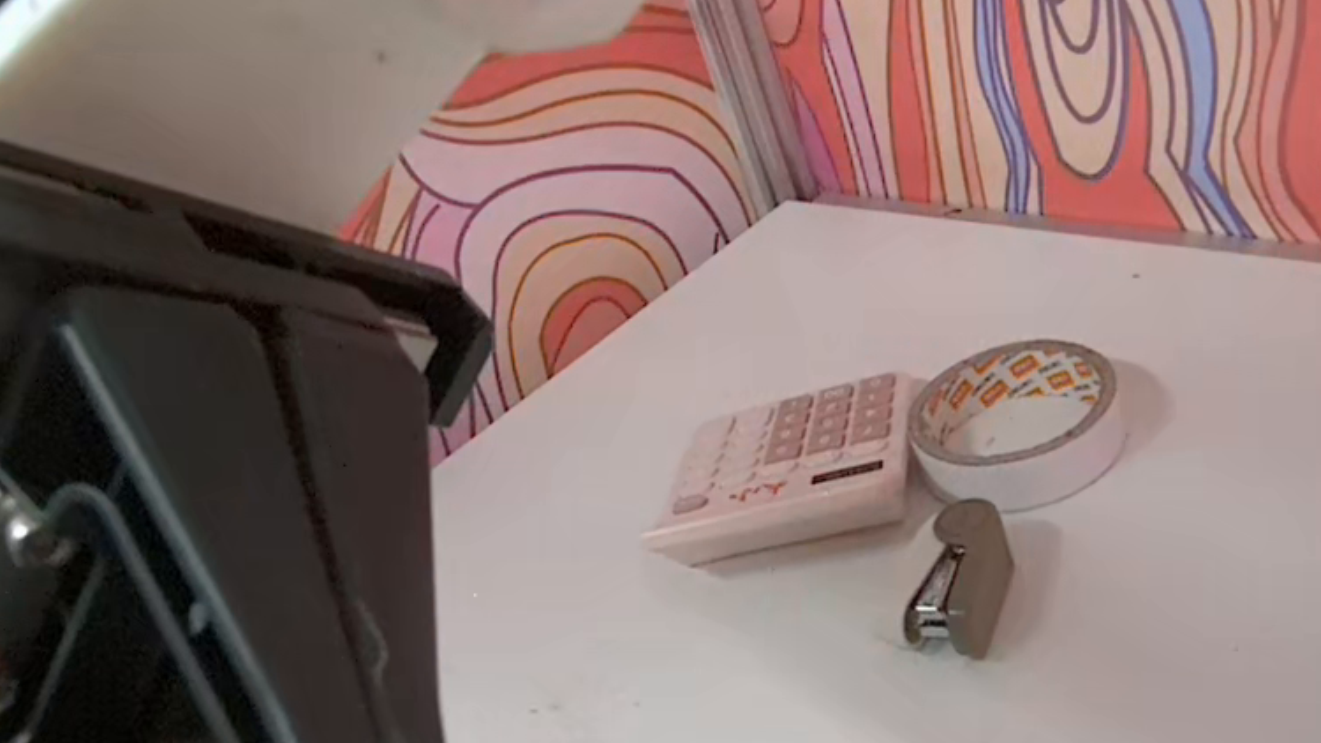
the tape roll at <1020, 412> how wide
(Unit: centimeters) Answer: roughly 8.8 cm
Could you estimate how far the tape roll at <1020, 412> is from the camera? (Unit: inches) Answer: About 20.8 in.
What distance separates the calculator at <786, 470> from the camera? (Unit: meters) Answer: It's about 0.563 m away.
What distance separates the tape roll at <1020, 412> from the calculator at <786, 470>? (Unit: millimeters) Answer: 108 mm
